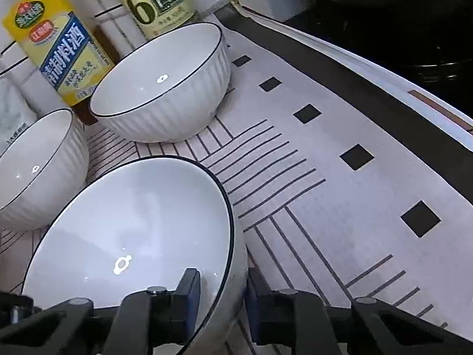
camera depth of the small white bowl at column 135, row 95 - 29.5 cm
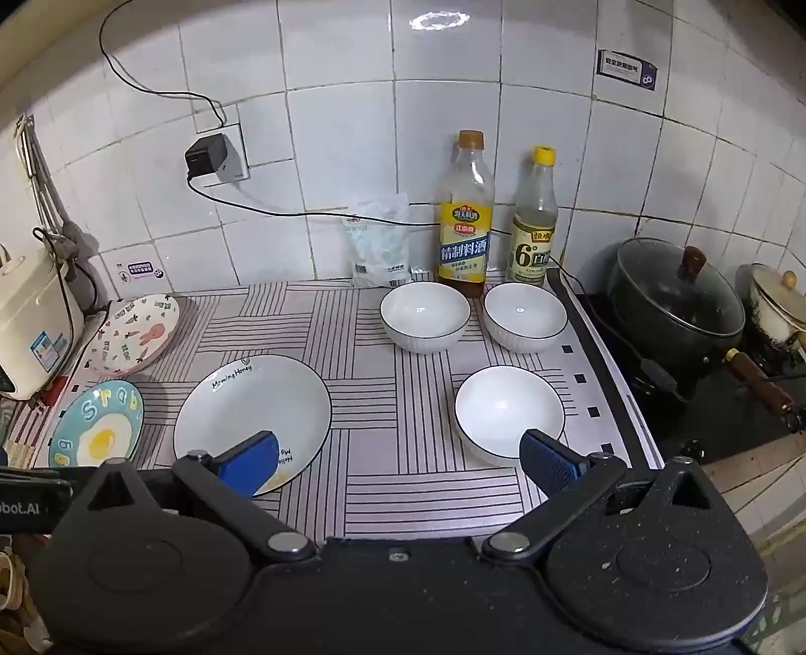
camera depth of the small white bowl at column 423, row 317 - 53.0 cm
